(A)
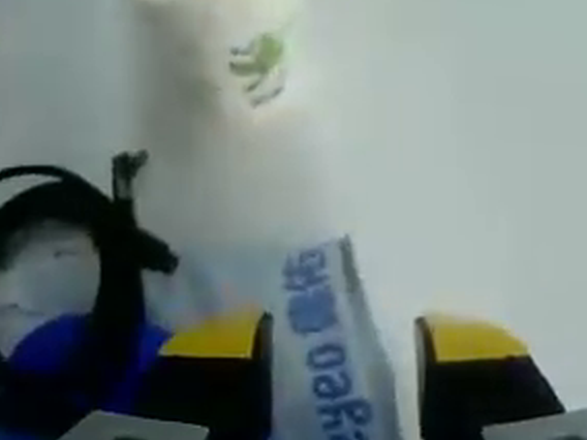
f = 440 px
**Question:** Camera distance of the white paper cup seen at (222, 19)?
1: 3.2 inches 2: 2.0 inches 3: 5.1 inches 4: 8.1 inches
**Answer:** 3

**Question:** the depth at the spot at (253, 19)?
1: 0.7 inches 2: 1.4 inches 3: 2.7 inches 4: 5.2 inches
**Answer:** 4

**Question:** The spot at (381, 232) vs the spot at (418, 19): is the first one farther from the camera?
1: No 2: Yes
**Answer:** 1

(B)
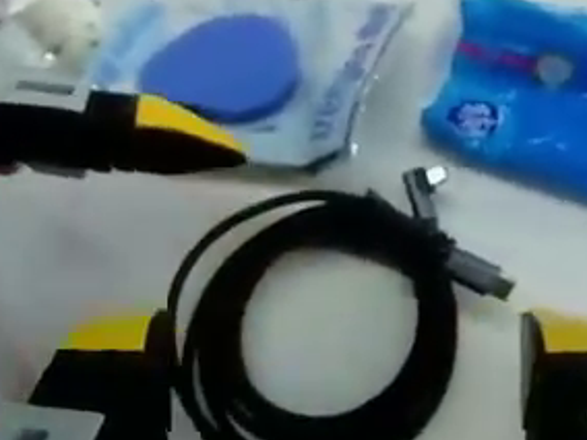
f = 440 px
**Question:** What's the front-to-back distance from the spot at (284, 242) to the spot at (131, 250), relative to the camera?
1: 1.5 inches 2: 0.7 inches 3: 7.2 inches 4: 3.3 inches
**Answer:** 1

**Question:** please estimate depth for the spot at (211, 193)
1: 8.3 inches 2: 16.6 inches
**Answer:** 1

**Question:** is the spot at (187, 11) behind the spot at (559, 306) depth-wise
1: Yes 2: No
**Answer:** 1

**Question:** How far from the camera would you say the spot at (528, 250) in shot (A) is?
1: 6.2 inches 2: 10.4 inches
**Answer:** 1

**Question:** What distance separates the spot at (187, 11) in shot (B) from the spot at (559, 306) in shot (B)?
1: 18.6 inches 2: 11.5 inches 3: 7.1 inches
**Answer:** 2

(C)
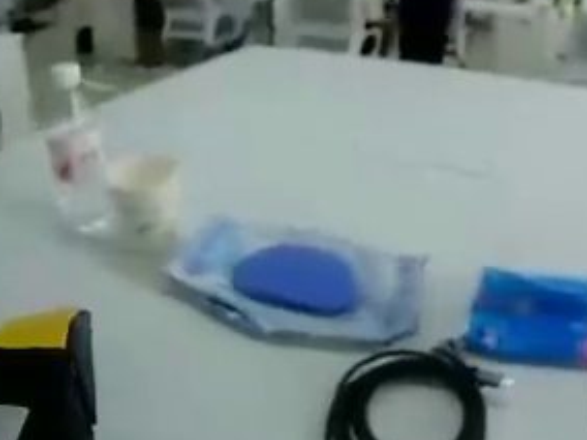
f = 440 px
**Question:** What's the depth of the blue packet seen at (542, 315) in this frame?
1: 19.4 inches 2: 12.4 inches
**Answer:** 2

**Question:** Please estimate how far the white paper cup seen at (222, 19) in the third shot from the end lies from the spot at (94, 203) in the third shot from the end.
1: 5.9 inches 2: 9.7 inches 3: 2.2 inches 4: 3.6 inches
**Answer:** 4

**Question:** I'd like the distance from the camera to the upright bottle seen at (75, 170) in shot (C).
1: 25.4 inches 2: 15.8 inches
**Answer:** 2

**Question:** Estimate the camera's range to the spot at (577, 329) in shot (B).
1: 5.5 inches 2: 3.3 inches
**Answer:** 2

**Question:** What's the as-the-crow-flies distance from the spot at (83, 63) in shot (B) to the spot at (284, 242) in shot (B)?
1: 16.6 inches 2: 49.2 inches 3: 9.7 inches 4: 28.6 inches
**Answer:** 3

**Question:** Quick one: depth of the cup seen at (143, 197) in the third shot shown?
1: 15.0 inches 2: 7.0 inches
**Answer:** 1

